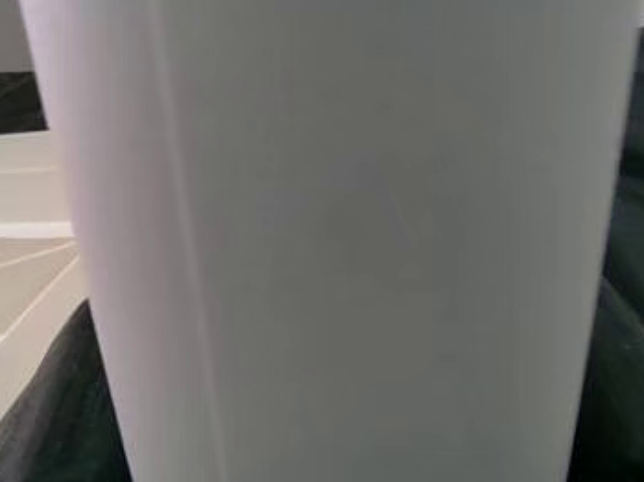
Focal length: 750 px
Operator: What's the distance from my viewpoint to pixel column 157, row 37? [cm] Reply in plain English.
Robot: 4.8 cm, roughly.
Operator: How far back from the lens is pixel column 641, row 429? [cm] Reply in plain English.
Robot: Maybe 6.0 cm.
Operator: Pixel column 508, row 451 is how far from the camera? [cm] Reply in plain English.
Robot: Its depth is about 5.7 cm.
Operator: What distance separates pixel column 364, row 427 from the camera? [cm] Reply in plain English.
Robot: 5.4 cm, roughly.
